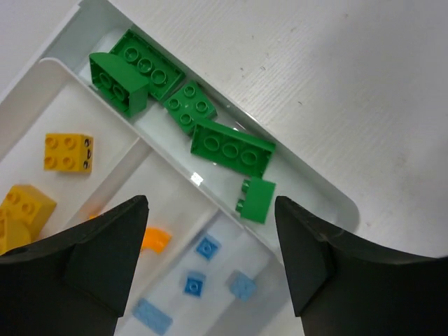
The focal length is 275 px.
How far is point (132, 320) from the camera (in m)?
0.23
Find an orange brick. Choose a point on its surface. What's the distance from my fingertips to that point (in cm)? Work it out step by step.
Where the fingertips would meet: pixel (214, 201), depth ≈ 14.9 cm
Orange brick: pixel (155, 240), depth ≈ 22.5 cm
Forward = object depth - fingertip depth = 22.5 - 14.9 = 7.6 cm
Right of the fingertips ≈ -5.2 cm
Down from the fingertips ≈ 4.0 cm
Distance = √(forward² + right² + down²) = √(7.6² + (-5.2)² + 4.0²) = 10.0 cm
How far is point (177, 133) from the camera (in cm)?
23.9
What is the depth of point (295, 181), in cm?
23.0
